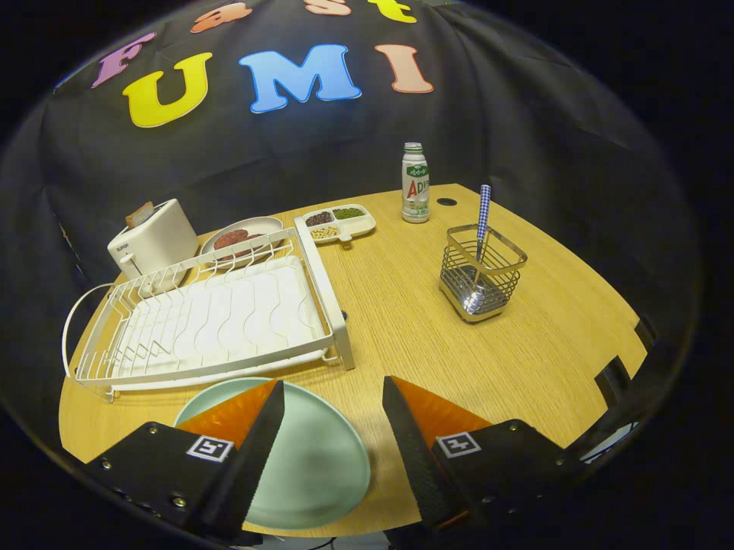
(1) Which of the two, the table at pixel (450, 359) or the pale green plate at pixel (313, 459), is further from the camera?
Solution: The table.
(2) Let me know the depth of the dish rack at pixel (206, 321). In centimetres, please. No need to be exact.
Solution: 32 cm.
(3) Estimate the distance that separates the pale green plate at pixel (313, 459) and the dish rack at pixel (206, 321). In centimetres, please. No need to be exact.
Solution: 28 cm.
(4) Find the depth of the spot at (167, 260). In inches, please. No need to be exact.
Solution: 15 in.
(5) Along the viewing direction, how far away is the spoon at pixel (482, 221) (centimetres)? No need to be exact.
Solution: 29 cm.
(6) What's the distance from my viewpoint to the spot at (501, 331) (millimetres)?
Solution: 274 mm.
